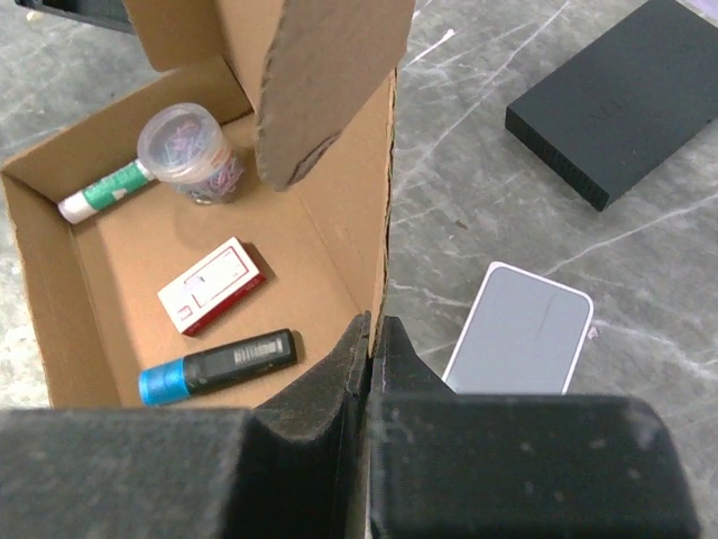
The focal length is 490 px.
Measured from the camera, the point at <134, 100> is 37cm away.
Along the camera's viewing axis, the point at <184, 85> is 37cm out.
From the point at <29, 460> to the point at <236, 188> it is 37cm.
Looking at the point at <29, 460> and the point at <587, 48>, what sits nearer the lens is the point at <29, 460>.
The camera is separated from the point at <421, 198> by 36cm.
The depth of the point at <236, 188> is 39cm.
The scene depth at the point at <544, 79> is 35cm.
